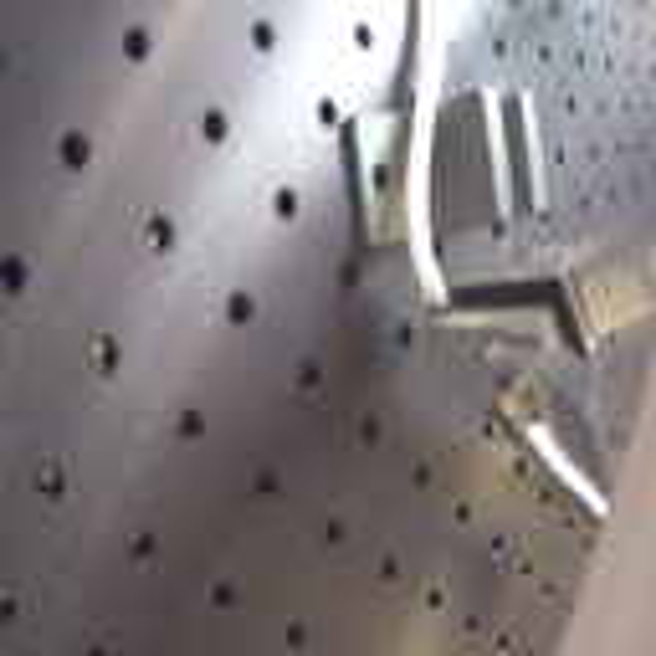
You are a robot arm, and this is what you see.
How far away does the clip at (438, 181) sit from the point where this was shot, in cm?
Around 16.2 cm.
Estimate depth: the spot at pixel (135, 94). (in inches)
The spot at pixel (135, 94) sits about 4.6 in away.
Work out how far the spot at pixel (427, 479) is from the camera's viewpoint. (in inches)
I'd say 6.8 in.
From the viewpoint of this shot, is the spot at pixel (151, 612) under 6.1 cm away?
no
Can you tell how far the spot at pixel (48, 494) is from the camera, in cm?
The depth is 11.0 cm.
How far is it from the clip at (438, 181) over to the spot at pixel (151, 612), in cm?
The distance is about 12.3 cm.
